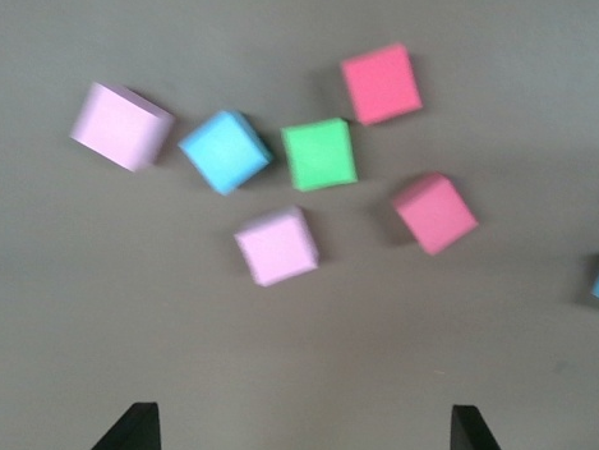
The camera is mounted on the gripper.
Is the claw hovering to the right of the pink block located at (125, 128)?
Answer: yep
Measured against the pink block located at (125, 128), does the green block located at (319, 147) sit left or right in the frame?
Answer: right
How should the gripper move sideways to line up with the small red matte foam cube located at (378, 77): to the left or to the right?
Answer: right
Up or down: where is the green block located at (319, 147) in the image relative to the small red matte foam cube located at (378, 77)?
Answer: down
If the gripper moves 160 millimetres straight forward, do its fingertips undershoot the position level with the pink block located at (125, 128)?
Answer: yep
